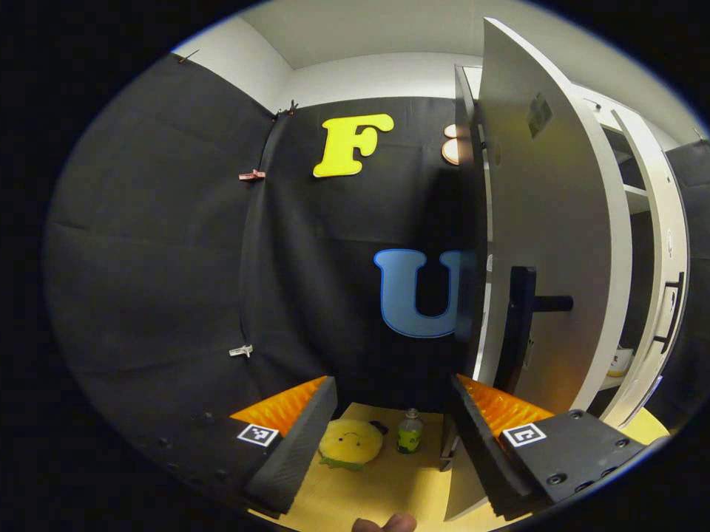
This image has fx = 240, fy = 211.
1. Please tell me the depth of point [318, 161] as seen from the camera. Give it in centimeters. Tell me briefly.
Point [318, 161] sits 81.1 centimetres from the camera.
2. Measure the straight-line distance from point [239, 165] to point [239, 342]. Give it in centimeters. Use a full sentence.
The actual distance between point [239, 165] and point [239, 342] is close to 72.8 centimetres.
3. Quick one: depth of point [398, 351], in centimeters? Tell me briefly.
The scene depth at point [398, 351] is 72.1 centimetres.
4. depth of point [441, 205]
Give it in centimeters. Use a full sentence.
The estimated depth of point [441, 205] from the camera is 68.8 centimetres.
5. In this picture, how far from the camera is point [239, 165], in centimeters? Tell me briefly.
The range from the camera to point [239, 165] is 75.1 centimetres.
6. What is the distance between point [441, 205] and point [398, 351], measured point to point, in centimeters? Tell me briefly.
As the crow flies, point [441, 205] to point [398, 351] is 55.8 centimetres.
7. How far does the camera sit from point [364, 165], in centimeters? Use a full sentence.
Relative to the camera, point [364, 165] sits at a depth of 76.5 centimetres.
